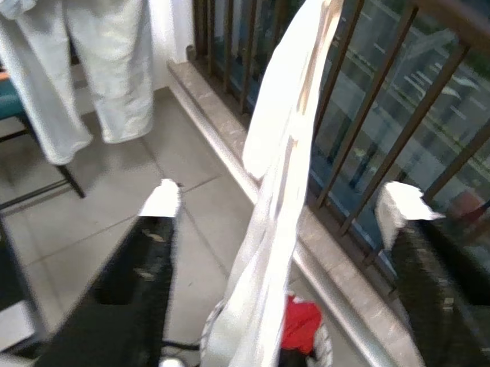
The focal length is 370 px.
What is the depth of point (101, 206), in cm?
156.8
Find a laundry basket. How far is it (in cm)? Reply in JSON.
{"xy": [318, 366], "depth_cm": 100.8}
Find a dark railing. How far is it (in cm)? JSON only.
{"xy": [460, 115], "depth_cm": 70.5}
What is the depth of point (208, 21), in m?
1.414
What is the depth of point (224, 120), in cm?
148.3
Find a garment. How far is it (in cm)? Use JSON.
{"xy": [105, 24], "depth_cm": 94.0}
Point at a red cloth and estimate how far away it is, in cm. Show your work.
Location: (303, 316)
Endpoints: (298, 349), (305, 301)
Span in the image = √((305 − 298)² + (349 − 301)²) = 49 px
Actual span ≈ 13.4 cm
Depth = focal length × actual span ÷ span in the image = 370 × 13.4 ÷ 49 = 101.2 cm
